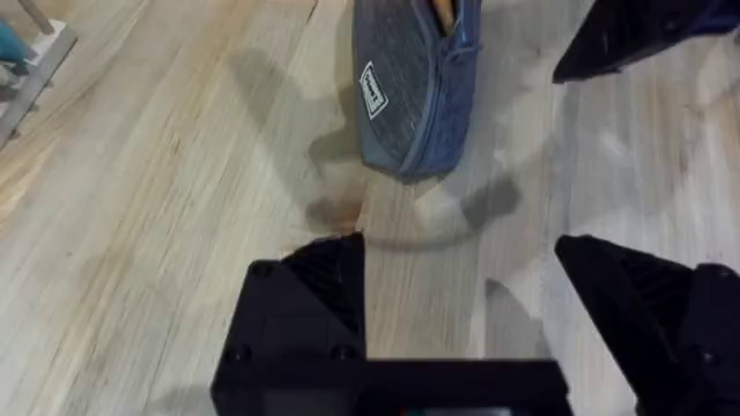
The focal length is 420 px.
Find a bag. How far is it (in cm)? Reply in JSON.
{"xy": [414, 62], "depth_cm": 26.3}
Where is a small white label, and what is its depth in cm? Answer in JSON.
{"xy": [376, 99], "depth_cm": 29.6}
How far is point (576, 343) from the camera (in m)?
0.28
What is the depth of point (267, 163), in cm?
31.8
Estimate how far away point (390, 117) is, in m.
0.29
